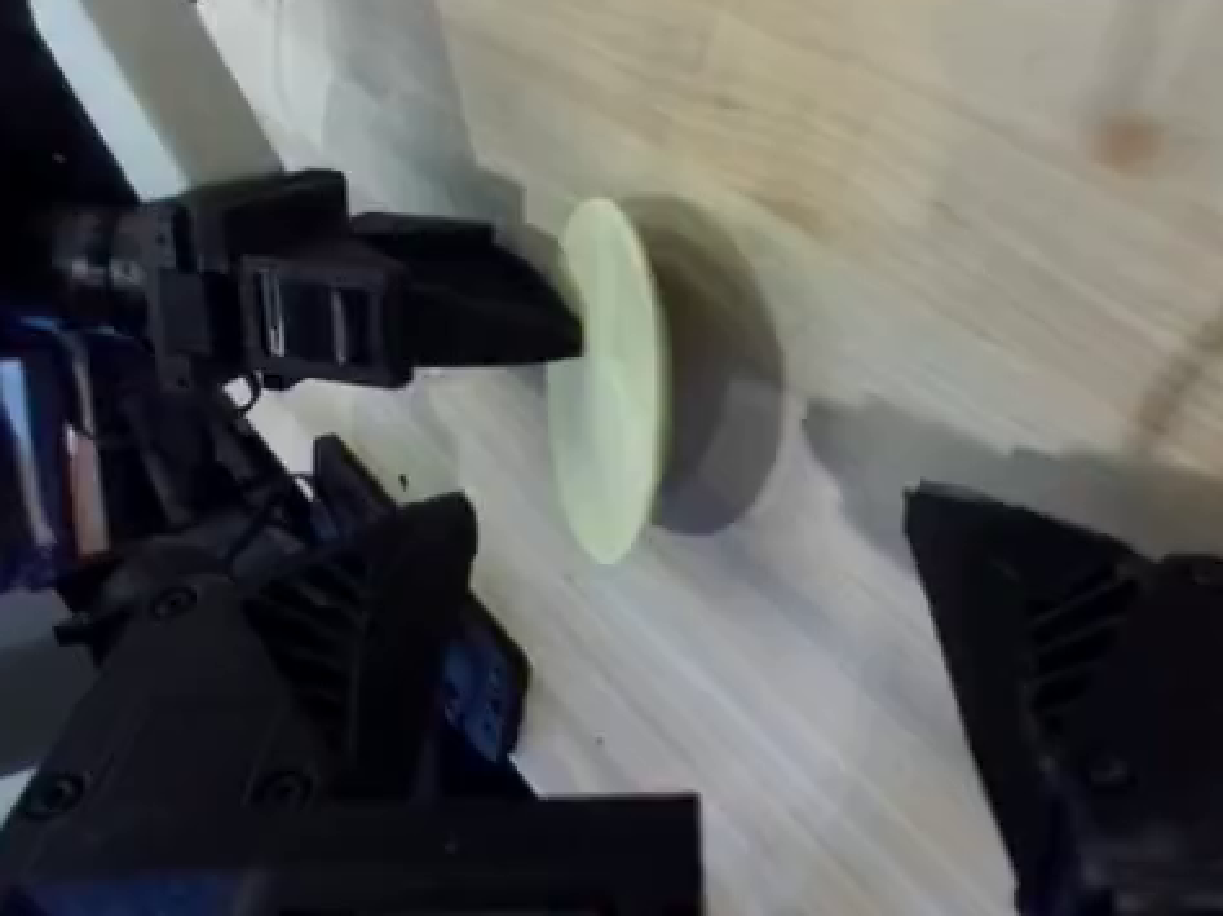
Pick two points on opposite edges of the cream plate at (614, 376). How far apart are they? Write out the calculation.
Actual span: about 11.2 cm
Edge pixels: (608, 200), (608, 562)
Span in the image = 562 - 200 = 362 px
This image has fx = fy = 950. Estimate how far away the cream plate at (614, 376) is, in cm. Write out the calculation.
Depth = focal length * actual span / span in the image = 950 * 11.2 / 362 = 29.4 cm
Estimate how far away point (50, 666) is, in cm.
36.9
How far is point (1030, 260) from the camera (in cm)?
21.4
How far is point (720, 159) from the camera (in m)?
0.27
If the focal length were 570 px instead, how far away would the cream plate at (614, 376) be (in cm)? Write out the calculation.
Depth = focal length * actual span / span in the image = 570 * 11.2 / 362 = 17.6 cm
